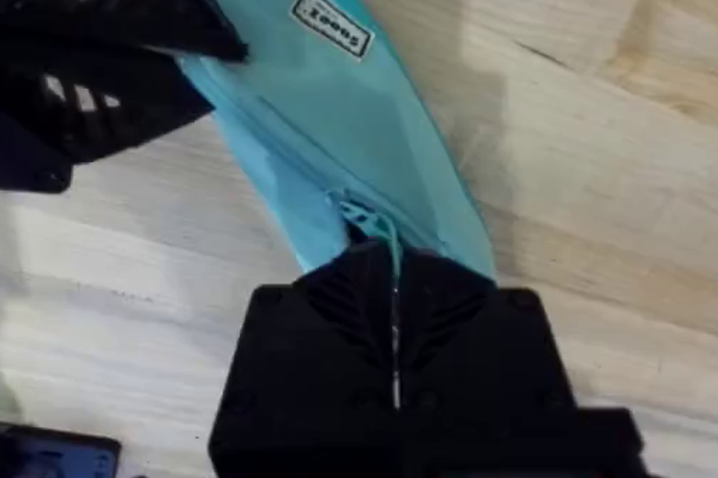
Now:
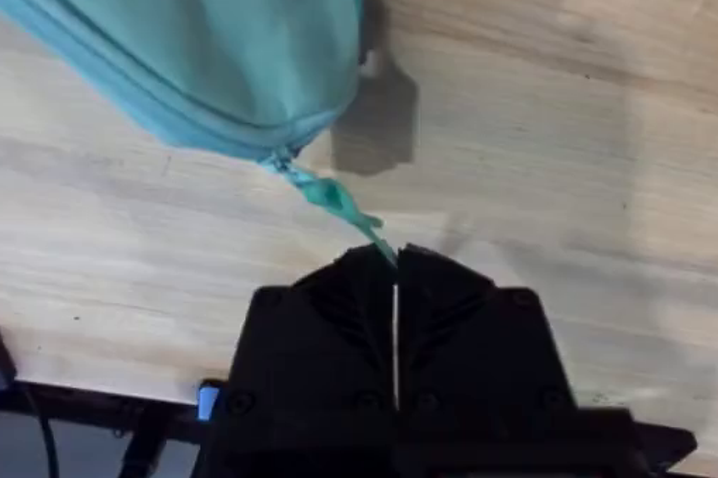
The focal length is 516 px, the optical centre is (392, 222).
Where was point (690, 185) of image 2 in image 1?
[635, 355]
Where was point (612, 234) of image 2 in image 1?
[589, 382]
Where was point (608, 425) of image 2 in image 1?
on the gripper
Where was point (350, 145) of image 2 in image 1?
hidden
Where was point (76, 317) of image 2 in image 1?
[196, 437]
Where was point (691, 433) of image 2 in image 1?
out of view
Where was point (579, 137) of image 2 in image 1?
[577, 328]
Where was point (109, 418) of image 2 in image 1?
out of view
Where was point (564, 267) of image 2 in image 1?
hidden
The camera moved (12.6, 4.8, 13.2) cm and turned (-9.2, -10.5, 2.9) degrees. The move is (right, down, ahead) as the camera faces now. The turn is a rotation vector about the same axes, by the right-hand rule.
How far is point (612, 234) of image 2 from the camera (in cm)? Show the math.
Match in image 1: (589, 382)
Lens distortion: small
Without the rotation = (589, 382) rotated by (9.2, 10.5, -2.9) degrees = (704, 292)
Parallax in x = 704 − 612 = 92 px
Pixels from centre = 704 − 392 = 312 px
Depth = (focal length × move right − pixels from centre × move ahead) ÷ parallax = (516 × 12.6 − 312 × 13.2) ÷ 92 = (6501.6 − 4118.4) ÷ 92 = 2383.2 ÷ 92 = 25.9 cm
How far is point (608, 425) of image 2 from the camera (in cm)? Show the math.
Match in image 1: it moves with the camera, so can't triangulate
Estimated depth ≈ 10.7 cm
